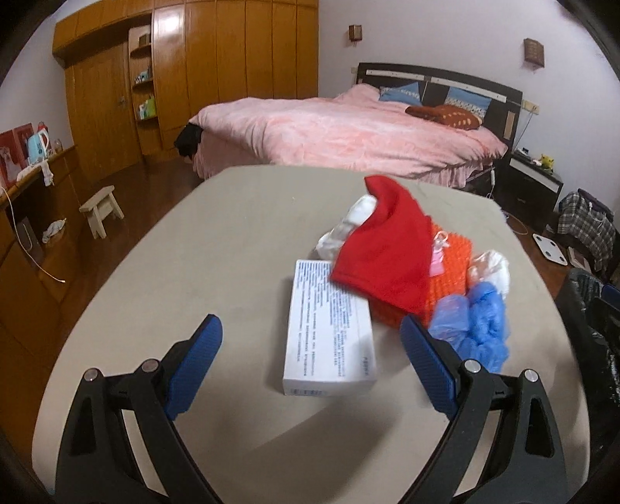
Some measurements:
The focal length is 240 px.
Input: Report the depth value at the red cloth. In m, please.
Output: 0.170
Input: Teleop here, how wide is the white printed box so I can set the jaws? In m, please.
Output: 0.055
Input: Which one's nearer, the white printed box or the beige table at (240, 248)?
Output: white printed box
